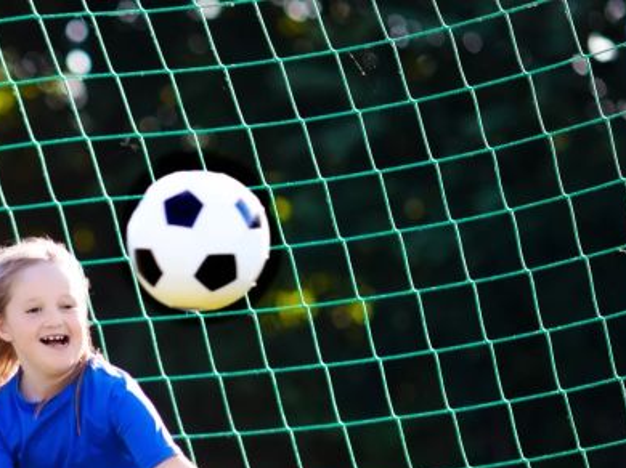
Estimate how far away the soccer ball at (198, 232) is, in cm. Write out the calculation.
Edge pixels: (125, 241), (271, 241)
Physical size ≈ 30.7 cm
Apparent size = 271 − 125 = 146 px
Focal length ≈ 3530 px
Distance = focal length × physical size / apparent size = 3530 × 30.7 / 146 = 742.3 cm
